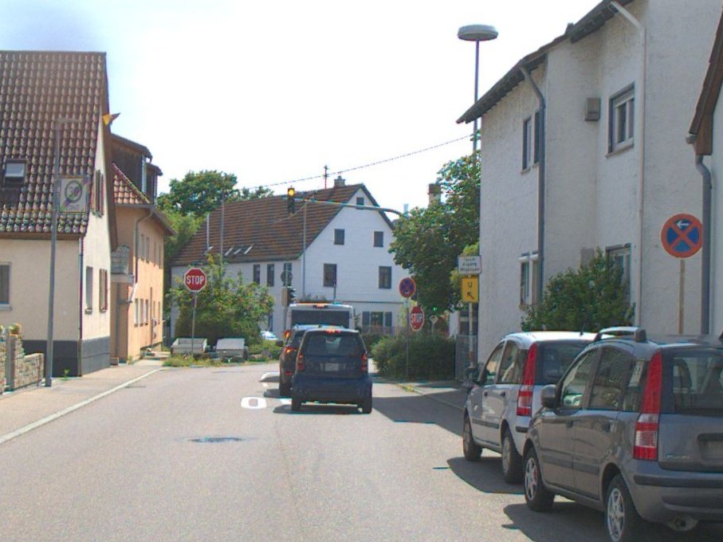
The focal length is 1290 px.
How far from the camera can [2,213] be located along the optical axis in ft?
120

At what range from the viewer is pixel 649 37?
2310 cm

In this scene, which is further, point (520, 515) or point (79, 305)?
point (79, 305)

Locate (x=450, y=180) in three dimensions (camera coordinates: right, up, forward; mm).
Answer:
(2923, 2845, 42955)

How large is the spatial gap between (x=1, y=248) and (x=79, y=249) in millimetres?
2204

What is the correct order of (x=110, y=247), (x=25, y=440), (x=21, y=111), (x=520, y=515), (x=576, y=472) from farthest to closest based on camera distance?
1. (x=110, y=247)
2. (x=21, y=111)
3. (x=25, y=440)
4. (x=520, y=515)
5. (x=576, y=472)

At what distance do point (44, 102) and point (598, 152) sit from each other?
65.1 feet

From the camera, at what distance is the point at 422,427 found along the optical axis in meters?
20.8

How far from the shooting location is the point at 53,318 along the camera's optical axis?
1433 inches

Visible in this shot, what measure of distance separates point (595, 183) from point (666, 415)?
17628mm

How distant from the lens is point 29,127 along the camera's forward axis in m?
38.8

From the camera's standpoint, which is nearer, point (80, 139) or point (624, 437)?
point (624, 437)

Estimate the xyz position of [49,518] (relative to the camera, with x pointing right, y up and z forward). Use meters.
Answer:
(-2.52, -1.91, 10.24)

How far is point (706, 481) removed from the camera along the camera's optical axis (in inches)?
345

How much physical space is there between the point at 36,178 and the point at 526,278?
53.6 feet

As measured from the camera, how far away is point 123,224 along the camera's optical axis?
5252cm

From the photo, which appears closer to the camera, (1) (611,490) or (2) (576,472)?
(1) (611,490)

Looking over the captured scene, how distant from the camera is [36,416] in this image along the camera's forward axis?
21.4 m

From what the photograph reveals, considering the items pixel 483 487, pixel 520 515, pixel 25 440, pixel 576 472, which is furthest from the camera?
pixel 25 440

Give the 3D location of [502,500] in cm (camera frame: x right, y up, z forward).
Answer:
(128, -199, 1170)

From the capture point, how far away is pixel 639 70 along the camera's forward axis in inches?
925

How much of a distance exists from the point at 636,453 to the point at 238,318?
162 ft

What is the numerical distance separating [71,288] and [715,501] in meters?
29.8
